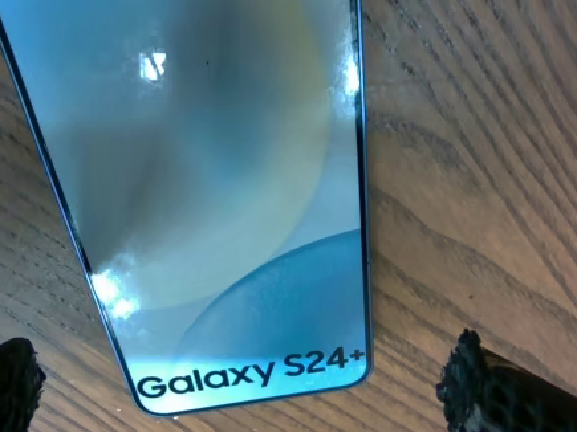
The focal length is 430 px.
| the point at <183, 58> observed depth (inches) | 3.6 |
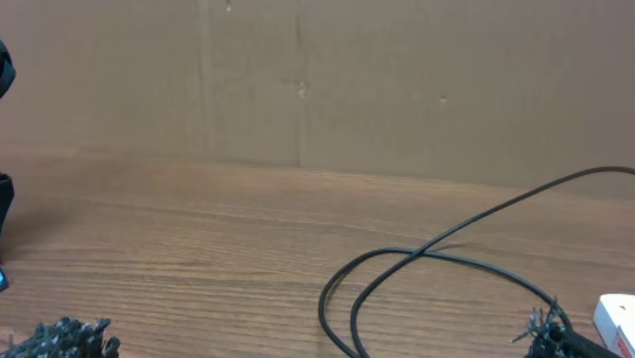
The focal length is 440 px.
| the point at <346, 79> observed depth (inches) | 23.9 |
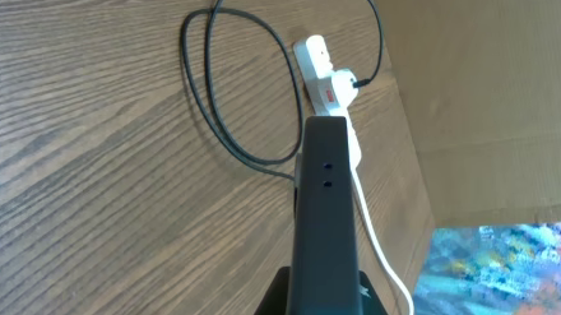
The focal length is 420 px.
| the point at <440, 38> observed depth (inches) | 33.4 |
